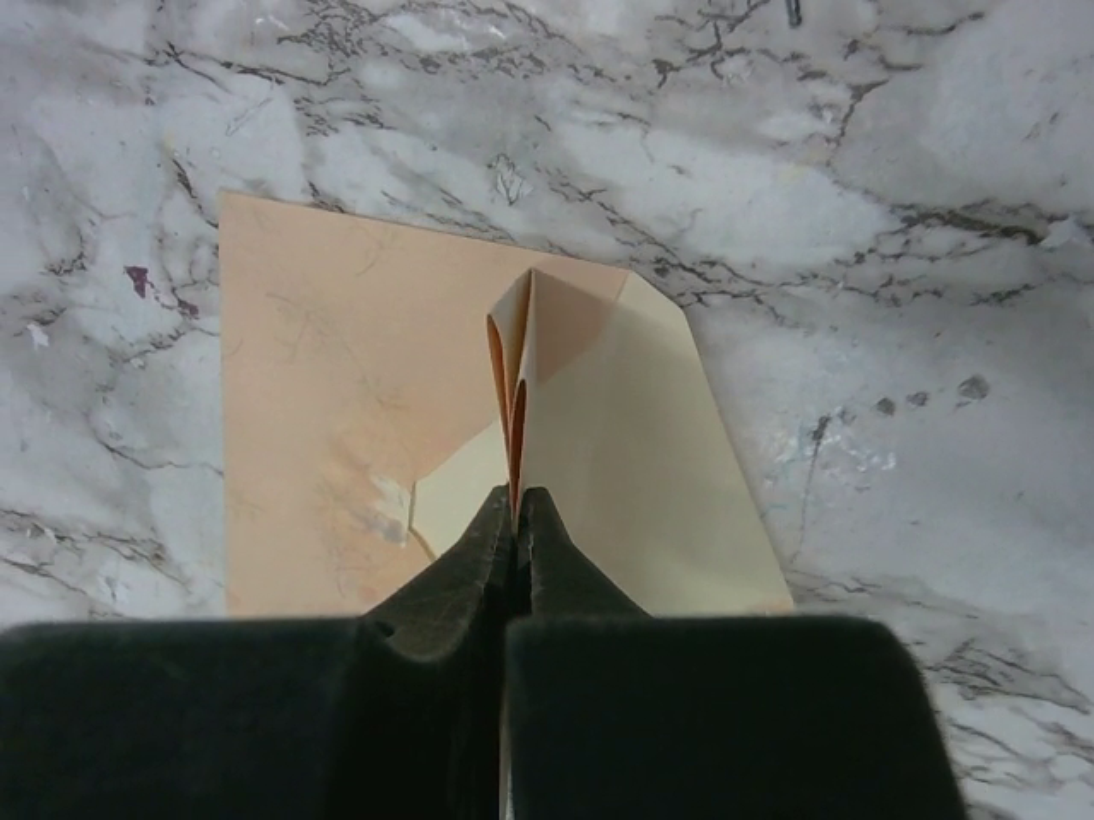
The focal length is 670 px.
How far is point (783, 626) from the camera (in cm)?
3.3
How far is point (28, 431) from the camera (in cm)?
22.4
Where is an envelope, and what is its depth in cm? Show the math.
Position in the image: (412, 368)
Edges: (225, 404), (714, 403)
Span in pixels = √((714 - 225)² + (404 - 403)²) = 489 px
Real span ≈ 14.4 cm
Depth = focal length × real span / span in pixels = 670 × 14.4 / 489 = 19.7 cm
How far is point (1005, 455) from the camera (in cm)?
16.2
